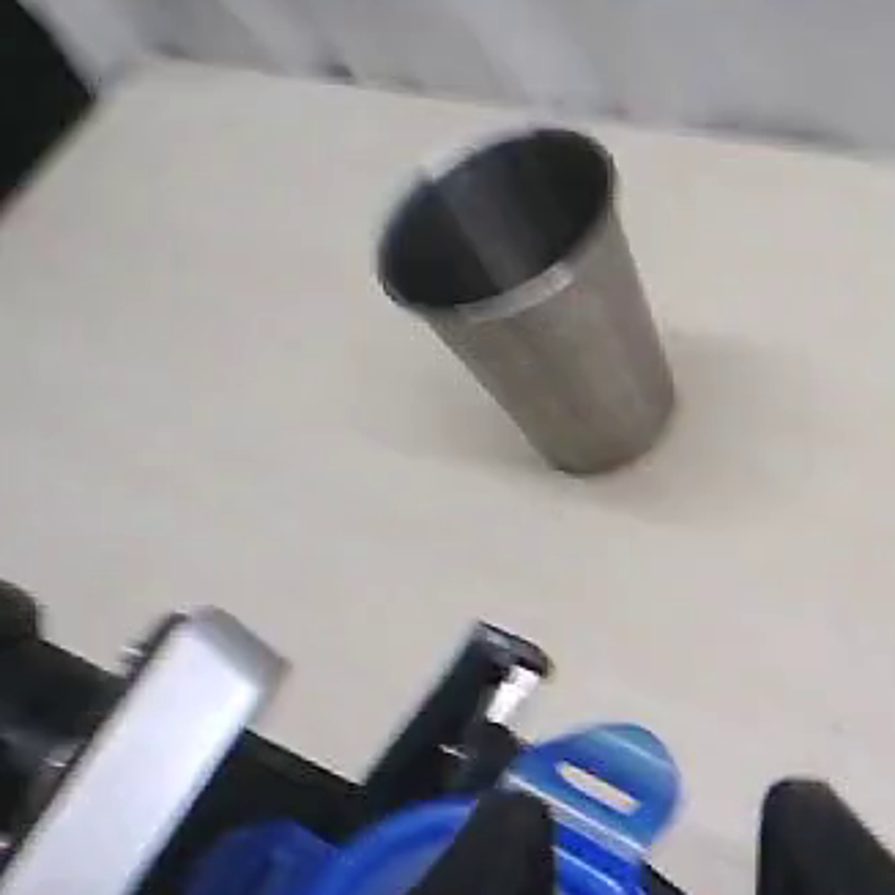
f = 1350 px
Could you tell me the width of the grey steel cup in centimetres? Format: JSON
Answer: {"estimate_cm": 7.4}
Can u tell how long the grey steel cup is
[centimetres] Format: JSON
Answer: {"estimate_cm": 12.3}
